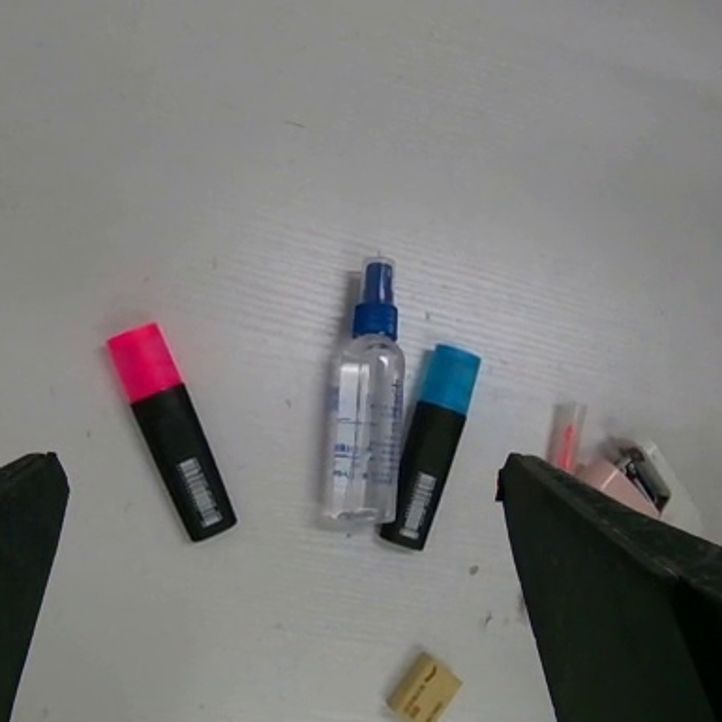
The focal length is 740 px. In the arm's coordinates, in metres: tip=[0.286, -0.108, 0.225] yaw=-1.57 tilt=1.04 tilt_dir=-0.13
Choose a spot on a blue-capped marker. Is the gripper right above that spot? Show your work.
Blue-capped marker: at (441, 411)
Spot straight below the gripper: (203, 481)
Gap right in the image: about 0.120 m
Gap up in the image: about 0.035 m
Image right, in the arm's axes = (cos(yaw), sin(yaw)) = (cos(-1.57), sin(-1.57)) = (0.001, -1.000)
Image up, in the arm's axes = (-sin(yaw), cos(yaw)) = (1.000, 0.001)
Move = gap right * image right + gap up * image up = 0.120 * (0.001, -1.000) + 0.035 * (1.000, 0.001) = (0.035, -0.120) m
Goal = tip + move = (0.286, -0.108) + (0.035, -0.120) = (0.321, -0.228) m
Length of the move = sqrt(0.035^2 + (-0.120)^2) = 0.125 m
Lined up (within 0.02 m)? 0.125 >= 0.02, so no
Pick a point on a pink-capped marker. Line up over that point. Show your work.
Pink-capped marker: at (152, 387)
Spot straight below the gripper: (203, 481)
Gap right in the image: about -0.024 m
Gap up in the image: about 0.043 m
Image right, in the arm's axes = (cos(yaw), sin(yaw)) = (cos(-1.57), sin(-1.57)) = (0.001, -1.000)
Image up, in the arm's axes = (-sin(yaw), cos(yaw)) = (1.000, 0.001)
Move = gap right * image right + gap up * image up = -0.024 * (0.001, -1.000) + 0.043 * (1.000, 0.001) = (0.043, 0.024) m
Goal = tip + move = (0.286, -0.108) + (0.043, 0.024) = (0.329, -0.084) m
Length of the move = sqrt(0.043^2 + 0.024^2) = 0.049 m
Lined up already (within 0.02 m)? 0.049 >= 0.02, so no
